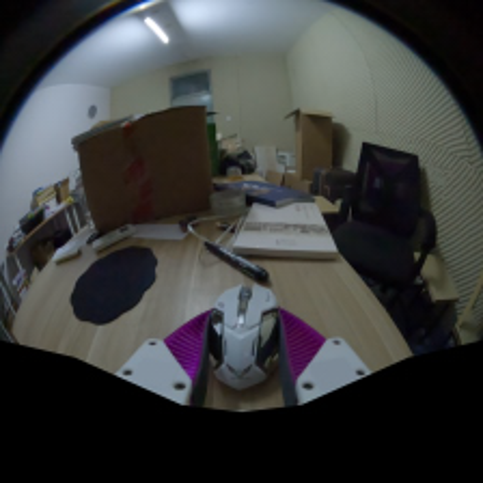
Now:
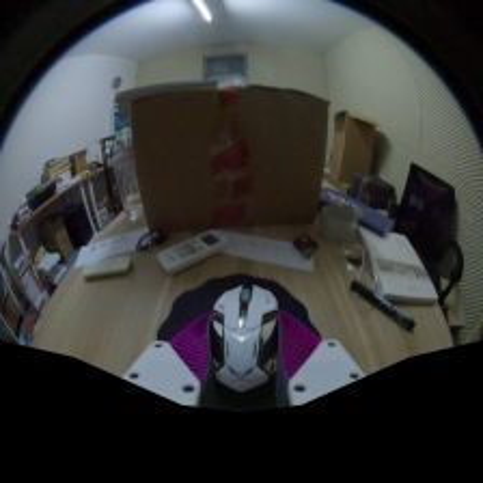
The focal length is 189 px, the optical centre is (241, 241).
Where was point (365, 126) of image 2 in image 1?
[320, 119]
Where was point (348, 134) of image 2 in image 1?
[304, 132]
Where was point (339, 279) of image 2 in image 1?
[201, 242]
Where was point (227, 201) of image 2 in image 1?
[138, 202]
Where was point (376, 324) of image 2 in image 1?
[214, 273]
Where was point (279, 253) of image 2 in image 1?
[166, 232]
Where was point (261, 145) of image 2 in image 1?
[152, 156]
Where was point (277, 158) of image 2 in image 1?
[165, 163]
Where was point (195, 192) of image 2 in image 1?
[117, 199]
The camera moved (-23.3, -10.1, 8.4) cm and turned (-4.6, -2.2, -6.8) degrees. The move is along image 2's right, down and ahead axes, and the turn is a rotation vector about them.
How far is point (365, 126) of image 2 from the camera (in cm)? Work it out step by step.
Same point in image 1: (320, 119)
Lens distortion: too large to triangulate
Estimated depth ≈ 133.4 cm
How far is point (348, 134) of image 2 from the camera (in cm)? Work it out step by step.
Same point in image 1: (304, 132)
Lens distortion: too large to triangulate
Estimated depth ≈ 146.7 cm
